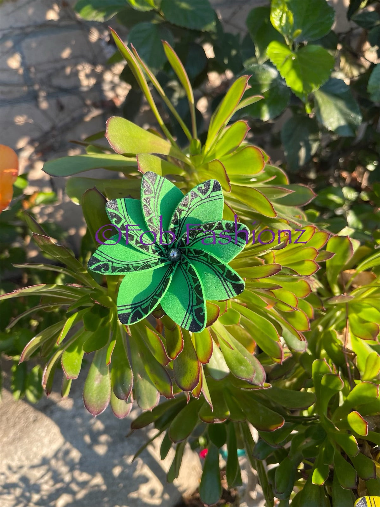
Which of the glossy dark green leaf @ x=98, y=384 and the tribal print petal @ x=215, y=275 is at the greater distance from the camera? the glossy dark green leaf
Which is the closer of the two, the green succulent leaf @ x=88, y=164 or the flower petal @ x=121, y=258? the flower petal
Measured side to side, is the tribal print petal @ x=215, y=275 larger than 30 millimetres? no
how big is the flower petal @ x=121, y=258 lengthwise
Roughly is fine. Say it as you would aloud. forty-three millimetres
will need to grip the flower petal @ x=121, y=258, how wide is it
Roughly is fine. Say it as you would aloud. twenty-one millimetres
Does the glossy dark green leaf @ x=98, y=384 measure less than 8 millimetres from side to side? no
